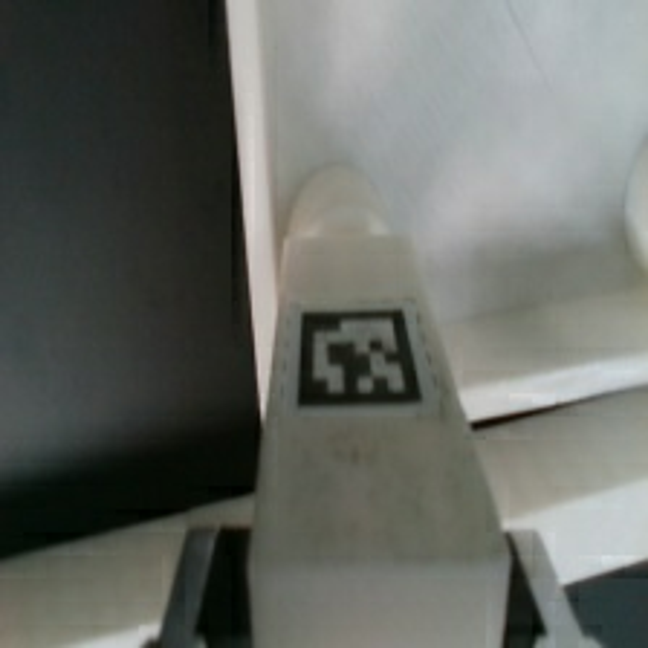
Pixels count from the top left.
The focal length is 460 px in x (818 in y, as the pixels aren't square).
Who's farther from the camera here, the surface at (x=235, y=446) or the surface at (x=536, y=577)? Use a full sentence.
Between the surface at (x=235, y=446) and the surface at (x=536, y=577), the object deeper in the scene is the surface at (x=235, y=446).
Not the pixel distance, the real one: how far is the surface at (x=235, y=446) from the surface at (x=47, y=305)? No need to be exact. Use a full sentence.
The straight-line distance between the surface at (x=235, y=446) and the surface at (x=47, y=305) is 64 millimeters.
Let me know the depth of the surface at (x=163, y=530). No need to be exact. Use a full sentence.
Along the camera's viewing axis, the surface at (x=163, y=530) is 161 millimeters out.
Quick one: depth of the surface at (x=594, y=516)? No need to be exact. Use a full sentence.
From the viewpoint of this photo, the surface at (x=594, y=516) is 149 millimeters away.
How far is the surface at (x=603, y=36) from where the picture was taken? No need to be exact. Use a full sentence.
The camera is separated from the surface at (x=603, y=36) by 142 millimeters.
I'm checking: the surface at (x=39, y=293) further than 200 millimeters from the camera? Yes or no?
no
